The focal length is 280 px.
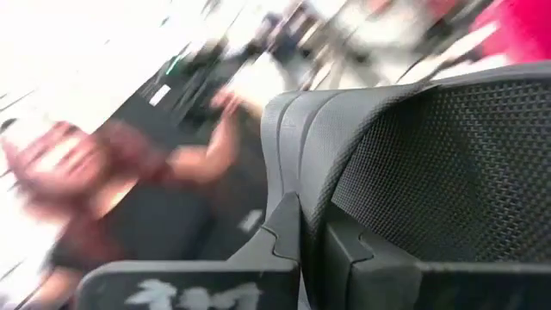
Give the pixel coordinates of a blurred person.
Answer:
(95, 172)

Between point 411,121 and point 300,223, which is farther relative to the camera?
point 411,121

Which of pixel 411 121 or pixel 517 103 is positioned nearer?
pixel 517 103

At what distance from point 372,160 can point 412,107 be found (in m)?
0.030

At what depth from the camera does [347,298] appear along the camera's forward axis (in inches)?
2.42

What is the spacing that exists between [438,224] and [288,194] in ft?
0.202

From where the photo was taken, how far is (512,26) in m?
0.463

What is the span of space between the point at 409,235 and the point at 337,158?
0.062 m

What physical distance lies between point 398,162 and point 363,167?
1.6 centimetres

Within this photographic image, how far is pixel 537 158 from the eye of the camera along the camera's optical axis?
0.274ft

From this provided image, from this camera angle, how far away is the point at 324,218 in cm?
8.1

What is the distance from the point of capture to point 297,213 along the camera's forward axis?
8.5cm

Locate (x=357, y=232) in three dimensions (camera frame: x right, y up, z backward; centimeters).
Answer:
(2.1, -2.0, -7.1)

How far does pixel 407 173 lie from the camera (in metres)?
0.115

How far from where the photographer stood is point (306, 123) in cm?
11.6

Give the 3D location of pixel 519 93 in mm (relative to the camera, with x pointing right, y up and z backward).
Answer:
(73, 19, -83)

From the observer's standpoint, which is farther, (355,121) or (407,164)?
(407,164)

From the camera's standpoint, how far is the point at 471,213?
0.101 metres
